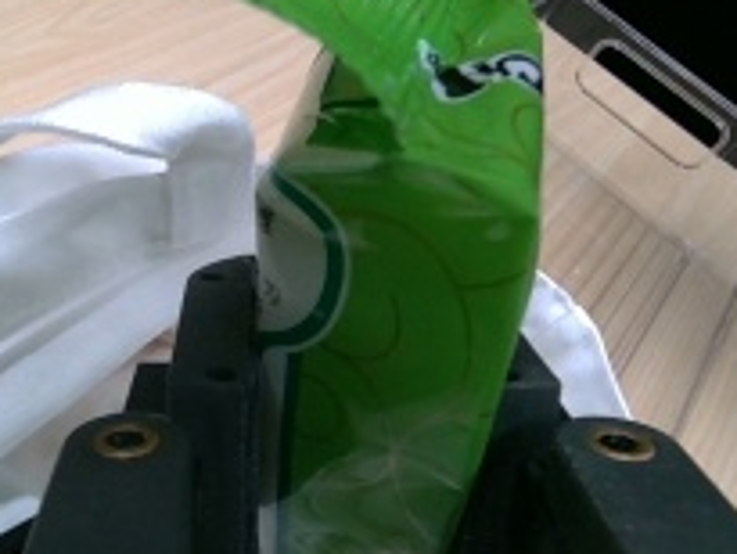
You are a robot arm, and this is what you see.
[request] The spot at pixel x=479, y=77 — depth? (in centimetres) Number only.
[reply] 7.0
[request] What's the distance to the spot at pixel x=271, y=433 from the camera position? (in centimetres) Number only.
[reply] 8.1
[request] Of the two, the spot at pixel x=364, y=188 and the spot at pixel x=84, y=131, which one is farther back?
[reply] spot at pixel x=84, y=131
